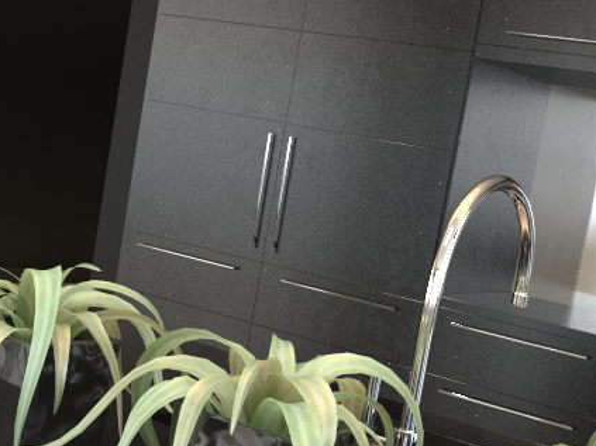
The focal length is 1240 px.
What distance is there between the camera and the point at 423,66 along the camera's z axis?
4.33 metres

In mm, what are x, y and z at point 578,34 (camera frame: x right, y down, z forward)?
(900, -603, 4025)

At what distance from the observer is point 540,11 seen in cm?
410

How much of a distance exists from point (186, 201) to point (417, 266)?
3.47 feet

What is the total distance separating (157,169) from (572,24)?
1.78m

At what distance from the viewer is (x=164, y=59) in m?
4.98

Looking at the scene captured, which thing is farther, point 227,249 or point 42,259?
point 42,259

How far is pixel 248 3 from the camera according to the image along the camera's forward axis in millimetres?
4761

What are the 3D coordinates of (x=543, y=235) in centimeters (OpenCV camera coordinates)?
(95, 5, 480)

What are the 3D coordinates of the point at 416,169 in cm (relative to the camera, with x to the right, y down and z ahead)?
(41, -18, 433)

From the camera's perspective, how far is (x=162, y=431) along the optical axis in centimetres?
168

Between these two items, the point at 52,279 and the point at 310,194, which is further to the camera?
the point at 310,194

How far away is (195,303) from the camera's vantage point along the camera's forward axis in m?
4.85

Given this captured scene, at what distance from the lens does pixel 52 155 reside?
31.8ft

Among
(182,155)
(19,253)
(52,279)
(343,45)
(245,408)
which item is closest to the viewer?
(245,408)

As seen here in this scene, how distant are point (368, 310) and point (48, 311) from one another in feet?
10.2

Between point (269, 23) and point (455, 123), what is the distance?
0.88 m

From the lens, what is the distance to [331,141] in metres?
4.53

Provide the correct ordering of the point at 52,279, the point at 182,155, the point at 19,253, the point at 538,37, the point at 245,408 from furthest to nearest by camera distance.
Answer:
the point at 19,253 → the point at 182,155 → the point at 538,37 → the point at 52,279 → the point at 245,408

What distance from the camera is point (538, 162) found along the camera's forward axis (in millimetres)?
4819

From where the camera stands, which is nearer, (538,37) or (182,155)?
(538,37)

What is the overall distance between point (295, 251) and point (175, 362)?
3342 millimetres

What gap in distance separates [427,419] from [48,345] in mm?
887
